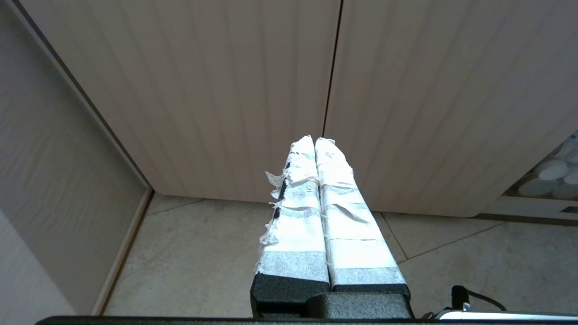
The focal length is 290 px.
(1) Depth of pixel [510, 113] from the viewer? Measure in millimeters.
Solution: 470 millimeters, roughly.
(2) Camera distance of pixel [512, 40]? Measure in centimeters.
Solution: 37.2 centimeters, roughly.
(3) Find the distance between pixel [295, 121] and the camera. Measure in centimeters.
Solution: About 52.5 centimeters from the camera.
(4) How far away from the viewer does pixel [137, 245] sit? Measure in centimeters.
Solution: It's roughly 76.7 centimeters from the lens.
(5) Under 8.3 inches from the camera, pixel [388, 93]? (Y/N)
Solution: N.
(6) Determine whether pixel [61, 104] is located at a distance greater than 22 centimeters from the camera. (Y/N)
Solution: Y.
